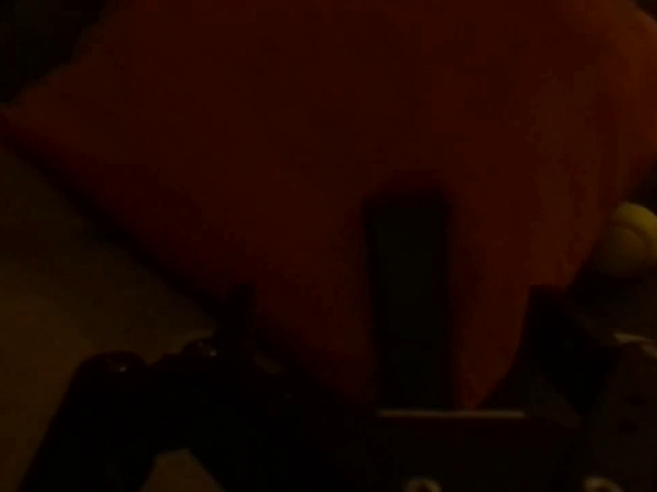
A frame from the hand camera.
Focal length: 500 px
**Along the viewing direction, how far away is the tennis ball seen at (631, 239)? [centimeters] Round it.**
Its depth is about 43 cm.

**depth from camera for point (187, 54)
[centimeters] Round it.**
The camera is 33 cm from point (187, 54).

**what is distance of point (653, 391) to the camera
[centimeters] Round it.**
About 10 cm.

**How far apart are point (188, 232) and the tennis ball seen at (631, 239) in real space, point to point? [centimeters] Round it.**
35 cm

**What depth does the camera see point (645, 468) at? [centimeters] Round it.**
It's roughly 8 cm from the lens.

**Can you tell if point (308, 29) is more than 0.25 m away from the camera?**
Yes

